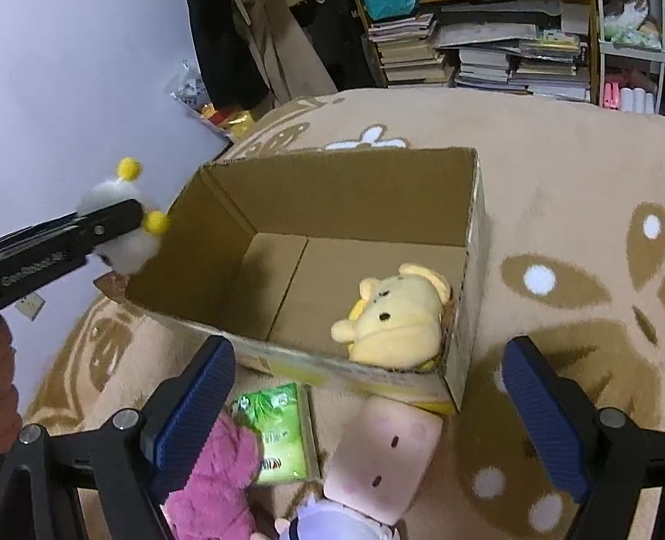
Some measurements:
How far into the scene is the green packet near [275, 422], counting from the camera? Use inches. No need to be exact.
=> 10 in
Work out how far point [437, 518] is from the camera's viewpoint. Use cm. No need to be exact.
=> 20 cm
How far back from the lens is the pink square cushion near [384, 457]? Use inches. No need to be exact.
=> 8 in
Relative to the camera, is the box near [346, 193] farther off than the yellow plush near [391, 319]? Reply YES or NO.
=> YES
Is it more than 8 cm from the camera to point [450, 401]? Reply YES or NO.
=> YES
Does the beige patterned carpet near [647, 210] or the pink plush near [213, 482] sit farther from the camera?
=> the beige patterned carpet
